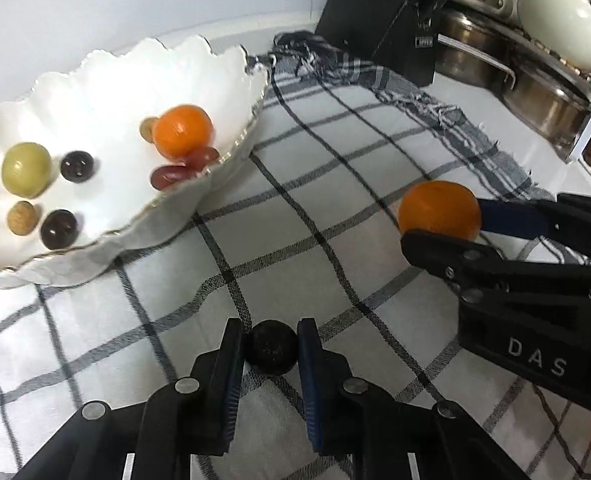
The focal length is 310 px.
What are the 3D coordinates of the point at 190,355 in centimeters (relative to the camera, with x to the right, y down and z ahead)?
(-5.3, 6.0, 14.6)

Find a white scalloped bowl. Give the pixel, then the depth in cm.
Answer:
(193,57), 24.5 cm

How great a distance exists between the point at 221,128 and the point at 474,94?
1.334 feet

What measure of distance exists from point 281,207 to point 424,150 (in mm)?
156

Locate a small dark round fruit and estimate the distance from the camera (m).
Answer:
(272, 346), 0.115 m

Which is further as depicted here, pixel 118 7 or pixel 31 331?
pixel 118 7

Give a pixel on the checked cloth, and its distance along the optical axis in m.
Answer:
(325, 148), 0.253 m

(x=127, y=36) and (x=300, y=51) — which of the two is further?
(x=300, y=51)

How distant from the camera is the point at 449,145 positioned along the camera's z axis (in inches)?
10.98

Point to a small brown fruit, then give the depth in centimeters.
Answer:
[22, 217], 16.1 centimeters

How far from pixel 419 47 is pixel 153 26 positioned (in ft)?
1.044

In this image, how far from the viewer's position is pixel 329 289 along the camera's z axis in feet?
0.576

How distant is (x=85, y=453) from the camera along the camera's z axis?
0.144ft

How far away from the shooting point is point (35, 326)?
13.9cm

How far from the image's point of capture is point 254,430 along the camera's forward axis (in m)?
0.126

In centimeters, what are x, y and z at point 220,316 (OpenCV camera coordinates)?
(-4.0, 4.1, 16.0)

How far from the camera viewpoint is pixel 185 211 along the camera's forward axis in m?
0.152

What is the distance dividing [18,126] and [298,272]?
0.304m

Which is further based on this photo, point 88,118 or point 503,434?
point 88,118

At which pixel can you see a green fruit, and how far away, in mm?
(26, 169), 169 mm

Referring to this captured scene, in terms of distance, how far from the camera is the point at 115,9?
0.743 feet

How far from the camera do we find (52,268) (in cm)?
10.8
